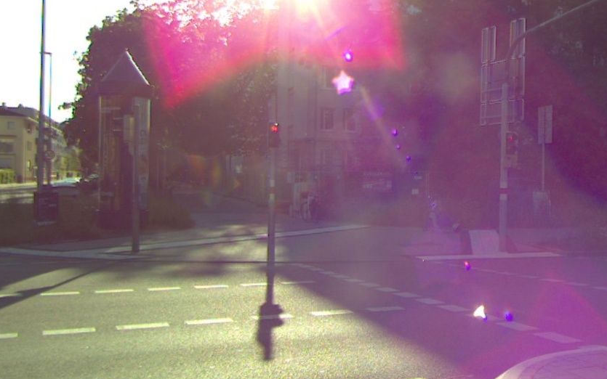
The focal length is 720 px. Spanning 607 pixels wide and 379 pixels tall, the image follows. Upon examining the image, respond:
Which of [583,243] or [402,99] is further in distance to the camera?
[402,99]

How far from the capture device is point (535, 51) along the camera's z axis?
2874 centimetres

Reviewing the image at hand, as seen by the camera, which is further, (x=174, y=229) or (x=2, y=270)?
(x=174, y=229)

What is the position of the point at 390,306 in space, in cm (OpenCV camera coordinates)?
(107, 138, 872)

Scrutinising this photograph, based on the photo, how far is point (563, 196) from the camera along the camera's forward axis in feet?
91.1

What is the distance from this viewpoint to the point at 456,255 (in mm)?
16156

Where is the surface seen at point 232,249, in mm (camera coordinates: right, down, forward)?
(-1640, 1367, 17640)

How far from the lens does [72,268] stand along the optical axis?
1394 cm

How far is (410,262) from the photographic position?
1468 centimetres

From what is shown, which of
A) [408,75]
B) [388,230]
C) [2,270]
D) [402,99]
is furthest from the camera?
[408,75]

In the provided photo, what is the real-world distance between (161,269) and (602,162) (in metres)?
19.4

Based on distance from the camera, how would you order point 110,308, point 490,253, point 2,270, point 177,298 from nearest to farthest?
1. point 110,308
2. point 177,298
3. point 2,270
4. point 490,253

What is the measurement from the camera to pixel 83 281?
11949 millimetres

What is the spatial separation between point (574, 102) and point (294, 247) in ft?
47.9

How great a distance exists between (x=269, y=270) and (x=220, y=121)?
207ft

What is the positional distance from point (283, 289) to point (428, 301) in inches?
95.3

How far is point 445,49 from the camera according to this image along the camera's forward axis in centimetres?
2913

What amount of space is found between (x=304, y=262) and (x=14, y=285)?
5267 millimetres

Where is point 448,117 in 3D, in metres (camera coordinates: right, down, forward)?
(6.53, -3.12, 31.61)

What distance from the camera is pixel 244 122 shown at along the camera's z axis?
7958 cm

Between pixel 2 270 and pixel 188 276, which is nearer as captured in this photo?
pixel 188 276

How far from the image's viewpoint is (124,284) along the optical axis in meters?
11.4

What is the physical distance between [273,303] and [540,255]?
30.3 ft
